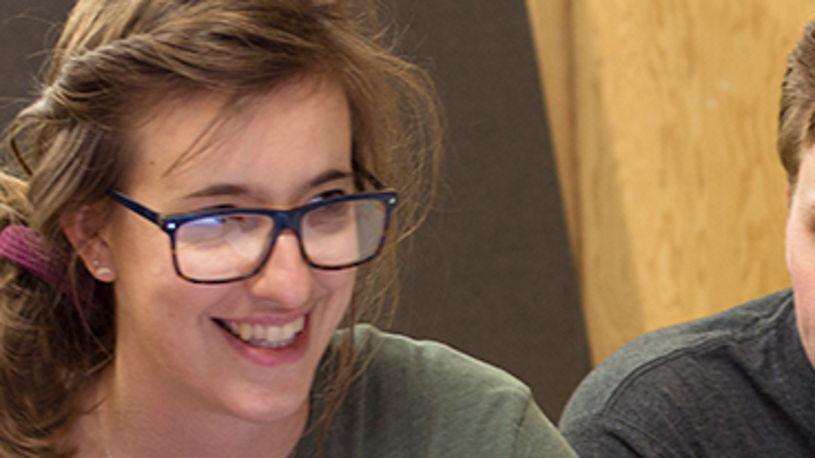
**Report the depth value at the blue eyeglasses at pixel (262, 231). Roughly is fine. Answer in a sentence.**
From where the picture was taken, the blue eyeglasses at pixel (262, 231) is about 1.4m away.

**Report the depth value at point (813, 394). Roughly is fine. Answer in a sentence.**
From where the picture was taken, point (813, 394) is about 1.7m away.

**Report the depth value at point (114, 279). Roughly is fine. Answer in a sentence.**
From where the picture was taken, point (114, 279) is about 1.4m away.

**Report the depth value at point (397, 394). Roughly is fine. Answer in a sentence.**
From where the picture was taken, point (397, 394) is about 1.5m away.

